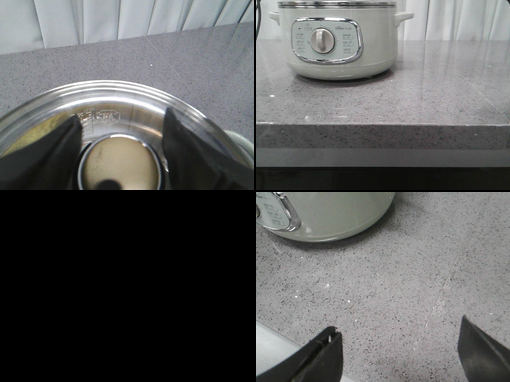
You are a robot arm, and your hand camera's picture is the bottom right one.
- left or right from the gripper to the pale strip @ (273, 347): left
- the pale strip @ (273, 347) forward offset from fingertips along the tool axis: 4.8 in
